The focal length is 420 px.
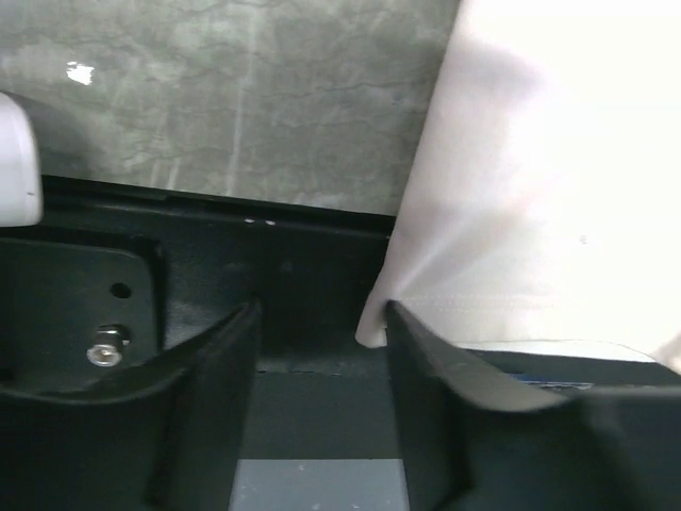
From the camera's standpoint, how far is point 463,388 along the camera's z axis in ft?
0.239

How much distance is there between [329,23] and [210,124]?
4.2 centimetres

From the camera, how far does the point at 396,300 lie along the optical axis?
0.148m

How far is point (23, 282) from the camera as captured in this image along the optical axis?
0.414 feet

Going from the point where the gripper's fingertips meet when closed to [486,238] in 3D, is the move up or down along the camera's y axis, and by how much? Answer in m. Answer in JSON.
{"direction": "up", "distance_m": 0.024}

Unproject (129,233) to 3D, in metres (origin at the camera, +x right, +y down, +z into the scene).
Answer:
(-0.066, -0.008, 0.131)

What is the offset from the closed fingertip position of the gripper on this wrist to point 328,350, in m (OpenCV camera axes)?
(0.002, 0.019, 0.015)

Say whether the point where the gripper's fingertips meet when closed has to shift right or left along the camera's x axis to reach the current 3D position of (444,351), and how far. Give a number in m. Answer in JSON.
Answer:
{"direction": "right", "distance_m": 0.030}

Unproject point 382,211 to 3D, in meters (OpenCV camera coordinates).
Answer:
(0.014, -0.016, 0.139)

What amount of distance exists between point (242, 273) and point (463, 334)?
0.088 metres

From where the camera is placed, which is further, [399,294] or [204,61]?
[399,294]

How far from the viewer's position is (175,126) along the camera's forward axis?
11.8 cm

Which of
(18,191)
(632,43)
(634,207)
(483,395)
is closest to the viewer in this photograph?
(483,395)

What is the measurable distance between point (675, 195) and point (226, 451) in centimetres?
17.0

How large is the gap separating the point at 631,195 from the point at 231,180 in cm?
13.7

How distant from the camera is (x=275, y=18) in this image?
0.350 ft

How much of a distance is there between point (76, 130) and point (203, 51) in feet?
0.140

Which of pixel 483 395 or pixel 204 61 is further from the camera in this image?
pixel 204 61

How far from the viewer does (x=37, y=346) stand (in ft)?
0.456

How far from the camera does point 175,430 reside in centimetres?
7.1

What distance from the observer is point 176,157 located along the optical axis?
0.400ft

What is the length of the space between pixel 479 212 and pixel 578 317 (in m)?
0.069

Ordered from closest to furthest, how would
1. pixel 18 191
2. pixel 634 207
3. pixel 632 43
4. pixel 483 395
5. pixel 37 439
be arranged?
pixel 37 439, pixel 483 395, pixel 18 191, pixel 632 43, pixel 634 207

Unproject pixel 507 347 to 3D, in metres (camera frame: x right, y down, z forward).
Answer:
(0.069, 0.036, 0.169)

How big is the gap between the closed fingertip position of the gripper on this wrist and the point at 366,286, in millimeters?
18

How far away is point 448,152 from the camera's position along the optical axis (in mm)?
129

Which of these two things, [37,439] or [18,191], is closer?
[37,439]
